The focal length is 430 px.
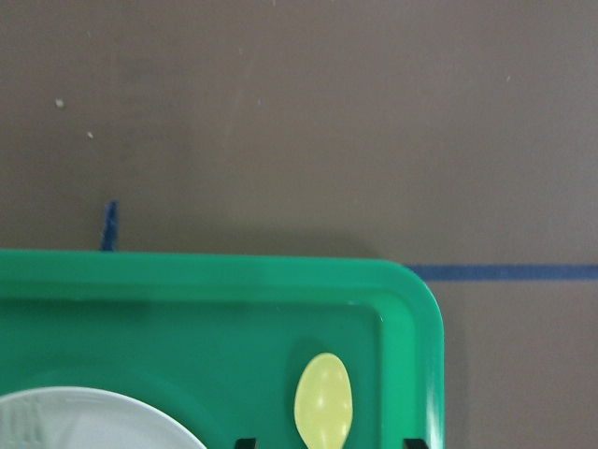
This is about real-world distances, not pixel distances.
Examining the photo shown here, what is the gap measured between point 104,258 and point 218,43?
5.48 inches

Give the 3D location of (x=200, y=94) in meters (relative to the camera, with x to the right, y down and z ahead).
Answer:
(-0.057, -0.076, 0.250)

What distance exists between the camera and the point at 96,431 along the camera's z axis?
224 mm

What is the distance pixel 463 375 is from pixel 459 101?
0.166 meters

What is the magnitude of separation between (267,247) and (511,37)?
0.205 metres

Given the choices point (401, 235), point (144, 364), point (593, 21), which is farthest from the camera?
point (593, 21)

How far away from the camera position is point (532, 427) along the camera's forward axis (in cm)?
26.1

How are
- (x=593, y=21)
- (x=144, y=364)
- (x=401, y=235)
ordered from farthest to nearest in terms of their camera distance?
(x=593, y=21)
(x=401, y=235)
(x=144, y=364)

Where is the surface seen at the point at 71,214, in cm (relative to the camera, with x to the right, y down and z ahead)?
(-12.6, -0.6, 23.9)

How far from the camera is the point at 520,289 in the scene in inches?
10.44

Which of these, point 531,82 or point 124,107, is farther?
point 531,82

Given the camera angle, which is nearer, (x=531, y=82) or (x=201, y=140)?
(x=201, y=140)

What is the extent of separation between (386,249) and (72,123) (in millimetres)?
192

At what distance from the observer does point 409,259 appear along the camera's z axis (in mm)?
258

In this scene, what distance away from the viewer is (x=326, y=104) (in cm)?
25.9

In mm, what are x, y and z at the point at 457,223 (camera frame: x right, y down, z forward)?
(96, -2, 263)

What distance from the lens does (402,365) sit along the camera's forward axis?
0.239 metres

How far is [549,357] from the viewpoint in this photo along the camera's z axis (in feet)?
0.871

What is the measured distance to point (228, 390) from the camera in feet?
0.780

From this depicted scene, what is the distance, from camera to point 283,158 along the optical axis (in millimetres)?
254

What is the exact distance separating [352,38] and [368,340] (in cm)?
18.0

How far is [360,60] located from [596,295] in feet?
0.685
